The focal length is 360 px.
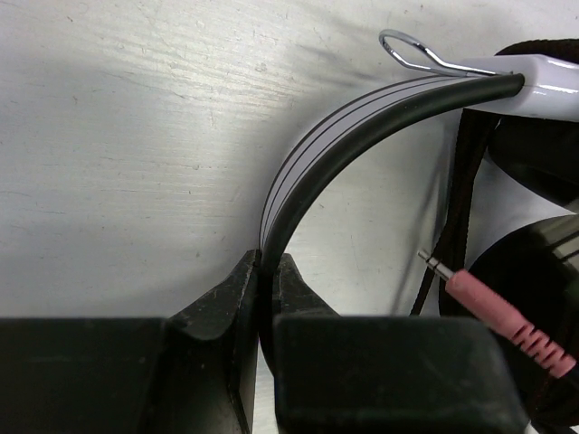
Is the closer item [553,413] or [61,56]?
[61,56]

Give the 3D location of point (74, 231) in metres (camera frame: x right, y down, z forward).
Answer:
(-0.071, 0.004, 0.120)

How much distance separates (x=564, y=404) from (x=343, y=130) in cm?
14.8

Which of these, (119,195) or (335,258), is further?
(335,258)

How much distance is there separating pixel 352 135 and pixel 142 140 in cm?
7.1

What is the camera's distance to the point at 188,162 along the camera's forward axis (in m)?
0.130

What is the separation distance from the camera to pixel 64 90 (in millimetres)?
108

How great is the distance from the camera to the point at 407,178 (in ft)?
0.576

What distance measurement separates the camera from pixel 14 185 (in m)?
0.110

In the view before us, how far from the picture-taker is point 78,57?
10.7 cm

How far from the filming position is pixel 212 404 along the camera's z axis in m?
0.060

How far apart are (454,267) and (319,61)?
131mm

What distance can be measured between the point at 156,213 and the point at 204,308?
0.057 meters

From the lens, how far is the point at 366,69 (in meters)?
0.149

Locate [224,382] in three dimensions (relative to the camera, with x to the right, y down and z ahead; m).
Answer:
(-0.010, 0.027, 0.058)

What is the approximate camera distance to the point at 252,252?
140 mm

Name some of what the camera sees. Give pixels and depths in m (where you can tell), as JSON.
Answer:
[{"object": "pink plug", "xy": [507, 324]}, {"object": "white-and-black headband", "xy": [312, 149], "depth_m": 0.129}, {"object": "earcup", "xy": [534, 272], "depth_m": 0.176}]

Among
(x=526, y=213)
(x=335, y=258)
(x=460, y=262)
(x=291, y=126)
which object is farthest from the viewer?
(x=526, y=213)
